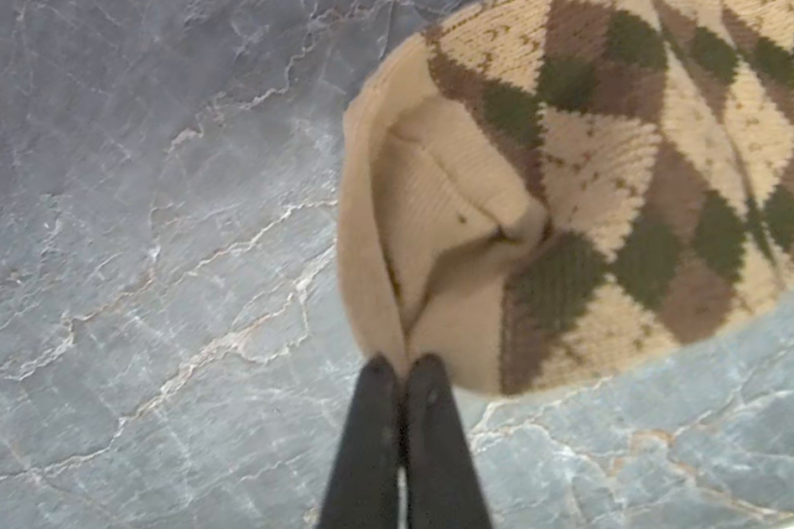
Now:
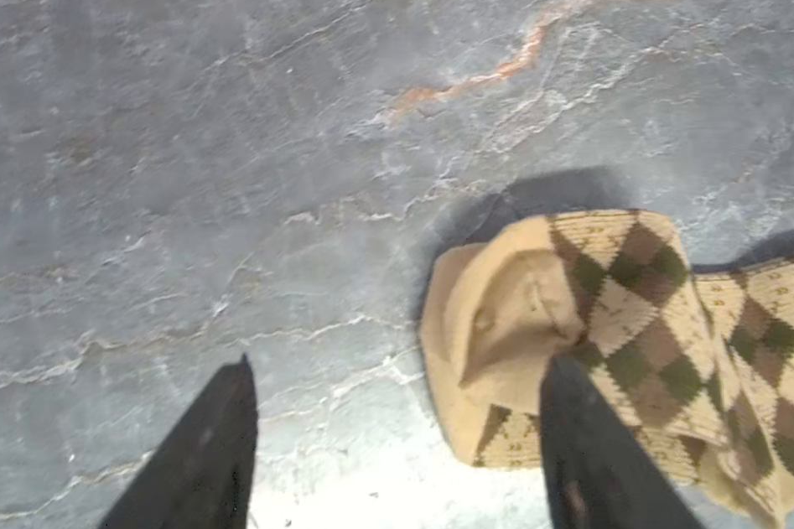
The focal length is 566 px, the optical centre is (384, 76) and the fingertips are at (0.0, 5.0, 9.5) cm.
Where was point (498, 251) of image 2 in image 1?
[370, 130]
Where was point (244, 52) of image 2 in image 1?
out of view
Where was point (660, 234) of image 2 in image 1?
out of view
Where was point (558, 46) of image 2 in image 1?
out of view
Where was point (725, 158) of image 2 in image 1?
out of view
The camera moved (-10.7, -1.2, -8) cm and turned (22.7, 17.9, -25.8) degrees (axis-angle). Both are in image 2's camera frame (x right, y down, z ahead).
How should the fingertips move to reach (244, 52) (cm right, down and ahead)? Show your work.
Match in image 1: out of view, so can't triangulate
Depth by eye ≈ 23.8 cm
Right of the camera = (x - centre x) × depth / focal length = (244 - 384) × 23.8 / 566 = -5.9 cm
Down from the camera = (y - centre y) × depth / focal length = (52 - 76) × 23.8 / 566 = -1.0 cm
Offset = (right, down, depth) - fingertips = (-5.9, -1.0, 23.8) - (0.0, 5.0, 9.5) = (-5.9, -6.0, 14.3) cm
Between the fingers? no
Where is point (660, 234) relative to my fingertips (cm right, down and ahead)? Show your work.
Match in image 1: out of view, so can't triangulate
Depth by eye ≈ 21.5 cm
Right of the camera ≈ 10.5 cm
Down from the camera ≈ 5.6 cm
Offset = (right, down, depth) - fingertips = (10.5, 5.6, 21.5) - (0.0, 5.0, 9.5) = (10.5, 0.6, 12.0) cm
Between the fingers? no
